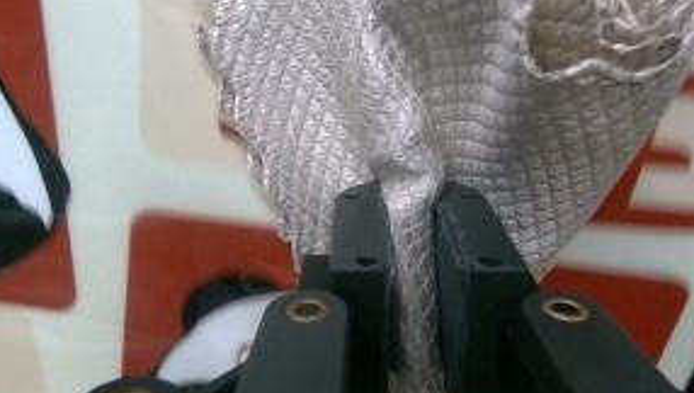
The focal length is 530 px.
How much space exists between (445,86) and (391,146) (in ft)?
0.05

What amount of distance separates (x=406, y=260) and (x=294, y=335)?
1.38 inches

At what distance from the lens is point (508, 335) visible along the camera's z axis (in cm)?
7.4

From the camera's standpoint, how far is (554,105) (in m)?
0.10

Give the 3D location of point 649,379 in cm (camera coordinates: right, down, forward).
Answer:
(3.3, 2.0, 5.7)

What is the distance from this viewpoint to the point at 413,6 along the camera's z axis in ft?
0.32

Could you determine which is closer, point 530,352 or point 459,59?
point 530,352

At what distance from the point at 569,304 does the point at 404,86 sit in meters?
0.05

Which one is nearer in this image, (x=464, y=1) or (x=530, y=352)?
(x=530, y=352)

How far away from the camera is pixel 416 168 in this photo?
102 millimetres

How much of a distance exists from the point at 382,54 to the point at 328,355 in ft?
0.21

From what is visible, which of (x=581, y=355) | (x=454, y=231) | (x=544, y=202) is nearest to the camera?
(x=581, y=355)

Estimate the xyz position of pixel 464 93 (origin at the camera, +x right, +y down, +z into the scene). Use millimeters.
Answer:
(23, -20, 102)

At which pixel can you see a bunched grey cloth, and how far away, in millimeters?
[447, 73], 103 millimeters

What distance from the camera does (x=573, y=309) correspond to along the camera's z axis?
71 millimetres

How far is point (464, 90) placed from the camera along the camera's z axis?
10.1 cm

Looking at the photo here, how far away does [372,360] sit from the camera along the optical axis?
0.08 m

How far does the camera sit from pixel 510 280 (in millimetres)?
74
